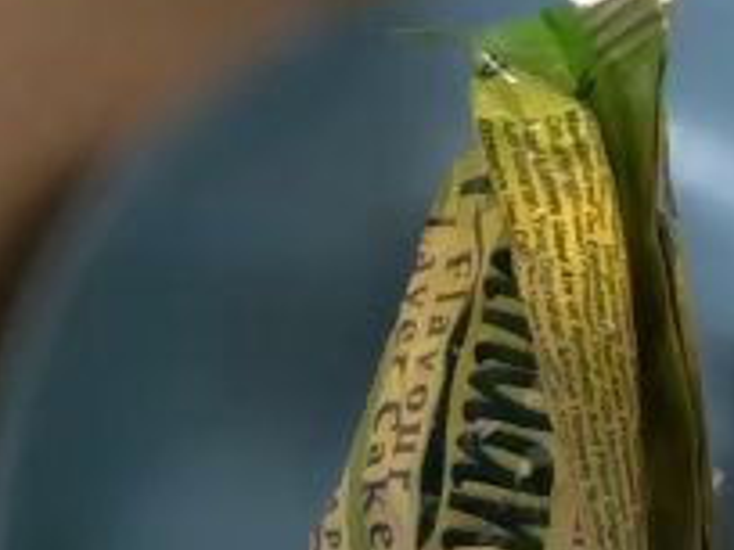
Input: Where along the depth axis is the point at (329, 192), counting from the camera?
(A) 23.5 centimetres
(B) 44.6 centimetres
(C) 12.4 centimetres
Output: A
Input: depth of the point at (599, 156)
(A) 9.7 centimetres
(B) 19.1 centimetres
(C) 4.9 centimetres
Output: A
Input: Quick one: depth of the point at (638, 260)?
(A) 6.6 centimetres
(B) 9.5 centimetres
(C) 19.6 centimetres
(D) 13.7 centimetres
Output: B
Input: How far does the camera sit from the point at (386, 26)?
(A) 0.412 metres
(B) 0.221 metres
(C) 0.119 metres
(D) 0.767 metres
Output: B
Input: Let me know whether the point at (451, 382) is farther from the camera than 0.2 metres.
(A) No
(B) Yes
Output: A
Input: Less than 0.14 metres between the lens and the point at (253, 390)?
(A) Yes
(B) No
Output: B
